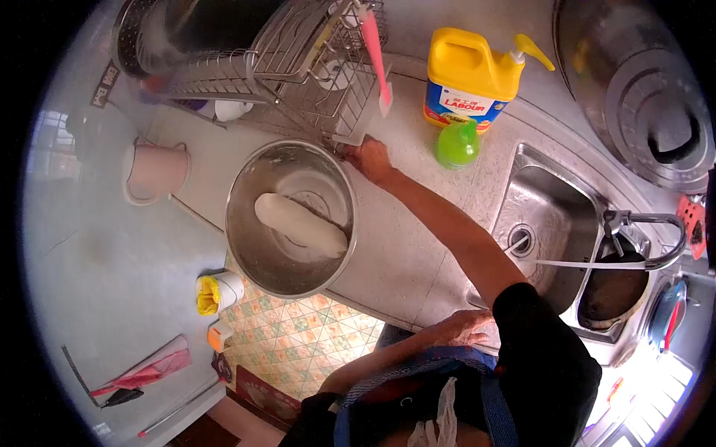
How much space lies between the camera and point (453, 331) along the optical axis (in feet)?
1.11

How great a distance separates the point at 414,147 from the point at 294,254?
0.37 m

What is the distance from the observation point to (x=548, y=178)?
58.1 centimetres

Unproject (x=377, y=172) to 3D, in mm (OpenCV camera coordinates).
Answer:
(5, -88, 408)

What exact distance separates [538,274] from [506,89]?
0.63 metres

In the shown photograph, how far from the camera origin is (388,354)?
0.35m

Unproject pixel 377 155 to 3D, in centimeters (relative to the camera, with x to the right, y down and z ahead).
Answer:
(0.6, -12.3, 41.4)

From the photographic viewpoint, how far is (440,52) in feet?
0.81

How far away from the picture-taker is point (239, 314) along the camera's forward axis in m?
1.49

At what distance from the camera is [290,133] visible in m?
0.47

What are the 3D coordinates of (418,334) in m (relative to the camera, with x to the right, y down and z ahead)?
(0.075, 0.193, 0.353)

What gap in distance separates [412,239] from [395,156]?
18.2 cm

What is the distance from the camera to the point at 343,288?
19.38 inches

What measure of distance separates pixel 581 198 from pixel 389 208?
67.9 centimetres

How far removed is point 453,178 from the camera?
0.46m

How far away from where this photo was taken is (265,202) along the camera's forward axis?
1.568ft
